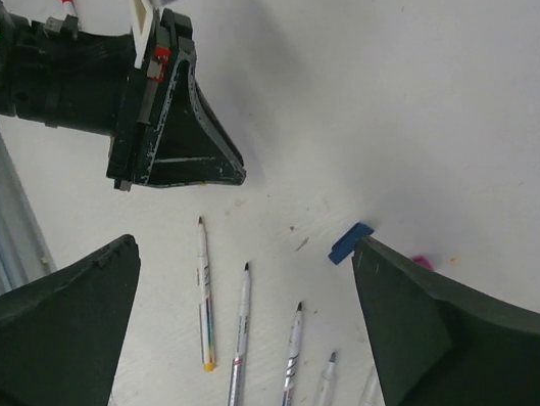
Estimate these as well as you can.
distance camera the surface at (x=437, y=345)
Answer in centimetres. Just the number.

8.6

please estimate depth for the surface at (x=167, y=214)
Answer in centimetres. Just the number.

37.4

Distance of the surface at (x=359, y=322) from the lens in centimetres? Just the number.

32.7

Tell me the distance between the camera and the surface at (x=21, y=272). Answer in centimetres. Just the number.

41.1

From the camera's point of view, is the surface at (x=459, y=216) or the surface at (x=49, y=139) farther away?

surface at (x=49, y=139)

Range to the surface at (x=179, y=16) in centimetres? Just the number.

23.9

